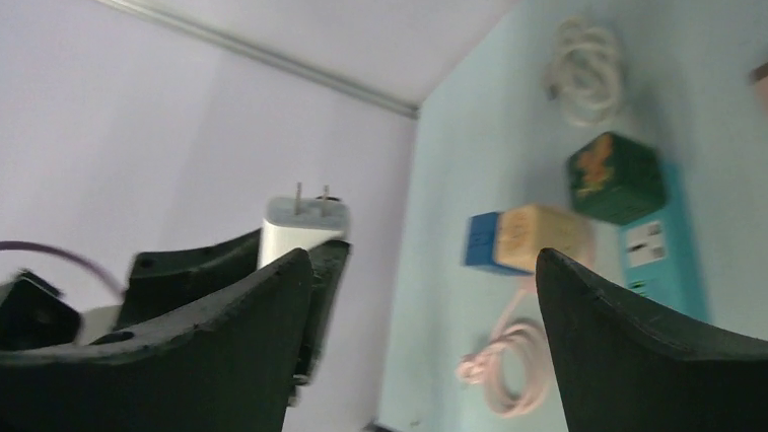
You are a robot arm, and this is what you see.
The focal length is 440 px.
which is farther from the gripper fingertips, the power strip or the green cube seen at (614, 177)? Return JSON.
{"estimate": "power strip"}
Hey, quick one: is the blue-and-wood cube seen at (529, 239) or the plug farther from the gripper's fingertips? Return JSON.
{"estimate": "blue-and-wood cube"}
